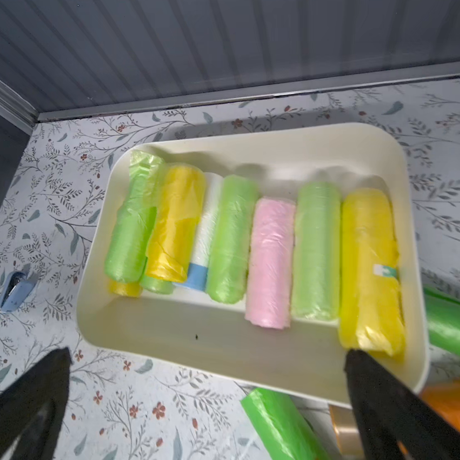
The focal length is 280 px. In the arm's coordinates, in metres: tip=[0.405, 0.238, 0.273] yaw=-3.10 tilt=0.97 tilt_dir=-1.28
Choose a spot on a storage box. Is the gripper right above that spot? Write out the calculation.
Storage box: pixel (182, 329)
Going straight down, the gripper lands at: (287, 359)
Gap right in the image: about -0.131 m
Gap up in the image: about 0.030 m
Image right, in the arm's axes = (cos(yaw), sin(yaw)) = (cos(-3.10), sin(-3.10)) = (-0.999, -0.042)
Image up, in the arm's axes = (-sin(yaw), cos(yaw)) = (0.042, -0.999)
Move = gap right * image right + gap up * image up = -0.131 * (-0.999, -0.042) + 0.030 * (0.042, -0.999) = (0.132, -0.024) m
New position = tip + move = (0.405, 0.238) + (0.132, -0.024) = (0.537, 0.214) m
Distance to move = sqrt(0.132^2 + (-0.024)^2) = 0.134 m
Lined up (within 0.02 m)? 0.134 >= 0.02, so no
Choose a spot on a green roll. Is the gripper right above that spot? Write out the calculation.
Green roll: pixel (227, 277)
Going straight down, the gripper lands at: (287, 359)
Gap right in the image: about -0.054 m
Gap up in the image: about 0.077 m
Image right, in the arm's axes = (cos(yaw), sin(yaw)) = (cos(-3.10), sin(-3.10)) = (-0.999, -0.042)
Image up, in the arm's axes = (-sin(yaw), cos(yaw)) = (0.042, -0.999)
Move = gap right * image right + gap up * image up = -0.054 * (-0.999, -0.042) + 0.077 * (0.042, -0.999) = (0.057, -0.075) m
New position = tip + move = (0.405, 0.238) + (0.057, -0.075) = (0.462, 0.163) m
Distance to move = sqrt(0.057^2 + (-0.075)^2) = 0.094 m
Lined up (within 0.02 m)? 0.094 >= 0.02, so no
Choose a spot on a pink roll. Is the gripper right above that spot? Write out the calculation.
Pink roll: pixel (271, 237)
Going straight down, the gripper lands at: (287, 359)
Gap right in the image: about -0.001 m
Gap up in the image: about 0.116 m
Image right, in the arm's axes = (cos(yaw), sin(yaw)) = (cos(-3.10), sin(-3.10)) = (-0.999, -0.042)
Image up, in the arm's axes = (-sin(yaw), cos(yaw)) = (0.042, -0.999)
Move = gap right * image right + gap up * image up = -0.001 * (-0.999, -0.042) + 0.116 * (0.042, -0.999) = (0.006, -0.116) m
New position = tip + move = (0.405, 0.238) + (0.006, -0.116) = (0.411, 0.122) m
Distance to move = sqrt(0.006^2 + (-0.116)^2) = 0.116 m
Lined up (within 0.02 m)? 0.116 >= 0.02, so no
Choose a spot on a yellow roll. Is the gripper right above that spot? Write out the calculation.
Yellow roll: pixel (370, 315)
Going straight down, the gripper lands at: (287, 359)
Gap right in the image: about 0.085 m
Gap up in the image: about 0.036 m
Image right, in the arm's axes = (cos(yaw), sin(yaw)) = (cos(-3.10), sin(-3.10)) = (-0.999, -0.042)
Image up, in the arm's axes = (-sin(yaw), cos(yaw)) = (0.042, -0.999)
Move = gap right * image right + gap up * image up = 0.085 * (-0.999, -0.042) + 0.036 * (0.042, -0.999) = (-0.083, -0.040) m
New position = tip + move = (0.405, 0.238) + (-0.083, -0.040) = (0.322, 0.198) m
Distance to move = sqrt((-0.083)^2 + (-0.040)^2) = 0.092 m
Lined up (within 0.02 m)? 0.092 >= 0.02, so no
